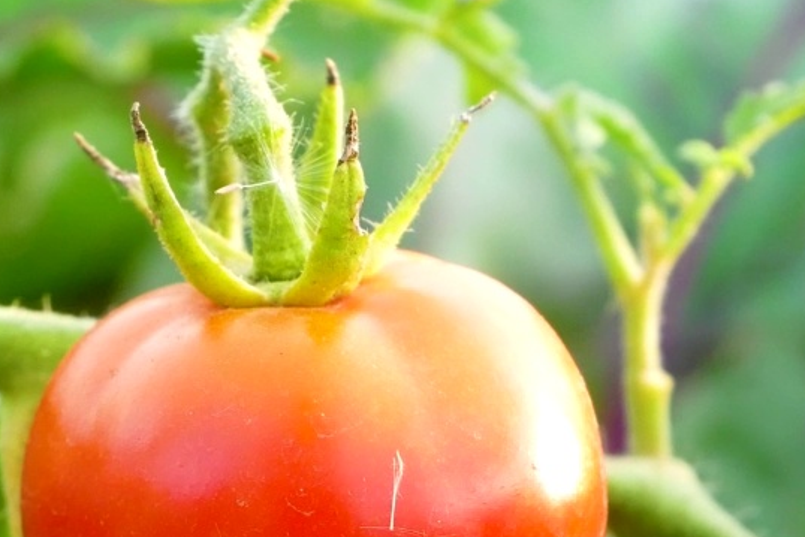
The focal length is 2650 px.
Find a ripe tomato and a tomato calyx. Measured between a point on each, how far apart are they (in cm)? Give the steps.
Ripe tomato: at (316, 522), depth ≈ 23.3 cm
Tomato calyx: at (271, 190), depth ≈ 24.1 cm
Gap across the image ≈ 3.0 cm
Depth gap = 24.1 − 23.3 = 0.8 cm
Total distance = √(gap across the image² + depth gap²) = √(3.0² + 0.8²) = 3.1 cm
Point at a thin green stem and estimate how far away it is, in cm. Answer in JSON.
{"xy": [599, 217], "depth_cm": 28.0}
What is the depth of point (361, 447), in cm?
23.3
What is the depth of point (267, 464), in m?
0.233
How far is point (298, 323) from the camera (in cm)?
23.7
